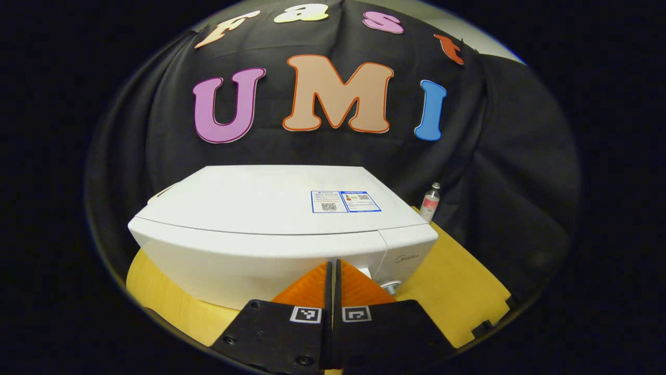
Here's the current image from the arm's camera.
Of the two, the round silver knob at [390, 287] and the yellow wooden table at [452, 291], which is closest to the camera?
the round silver knob

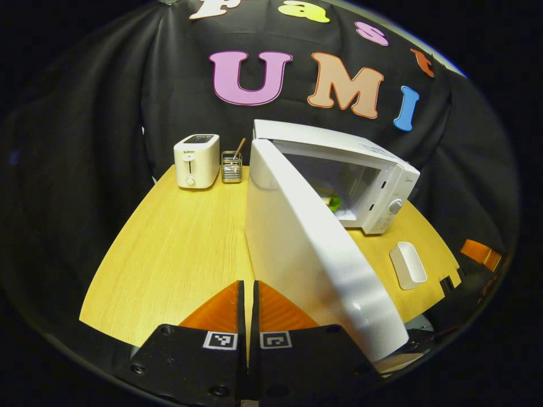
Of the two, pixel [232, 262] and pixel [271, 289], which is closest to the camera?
pixel [271, 289]

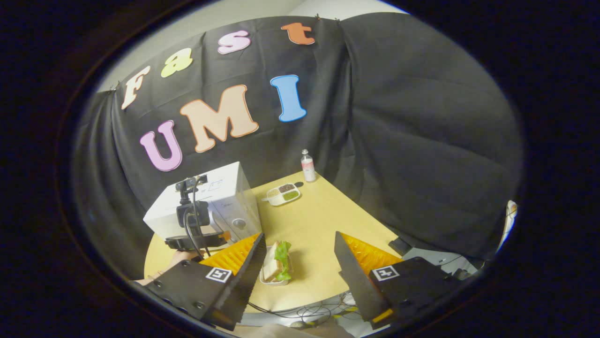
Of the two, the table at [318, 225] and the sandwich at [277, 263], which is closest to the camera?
the sandwich

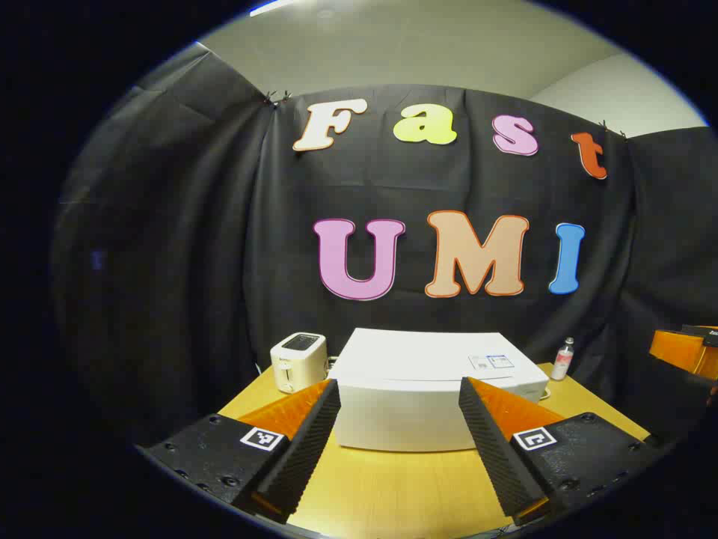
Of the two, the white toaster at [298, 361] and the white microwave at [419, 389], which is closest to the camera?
the white microwave

